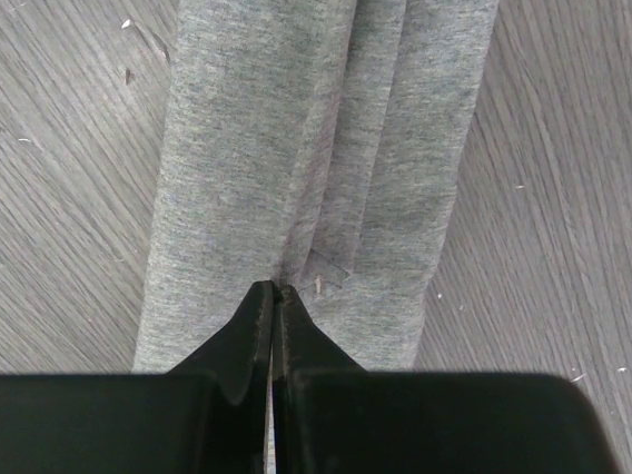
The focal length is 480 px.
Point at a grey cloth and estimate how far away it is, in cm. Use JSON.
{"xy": [329, 52], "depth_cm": 14.7}
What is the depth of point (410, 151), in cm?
16.2
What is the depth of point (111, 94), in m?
0.15
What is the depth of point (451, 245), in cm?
18.4
